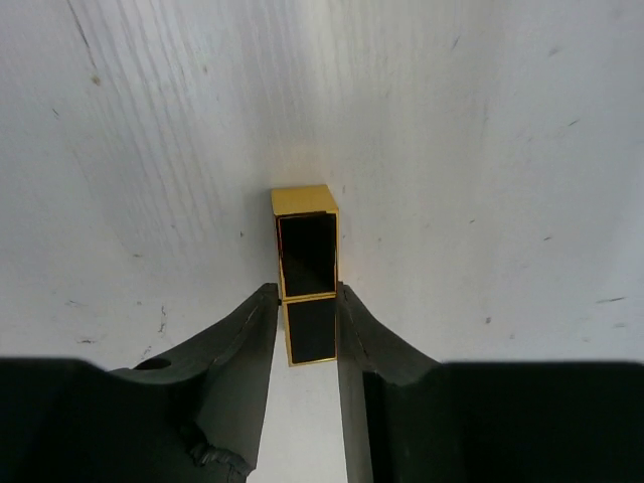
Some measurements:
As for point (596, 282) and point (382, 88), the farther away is point (596, 282).
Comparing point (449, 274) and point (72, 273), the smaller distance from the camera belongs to point (72, 273).
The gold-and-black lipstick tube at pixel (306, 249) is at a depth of 14.4 centimetres.
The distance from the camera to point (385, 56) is 13.6 centimetres.
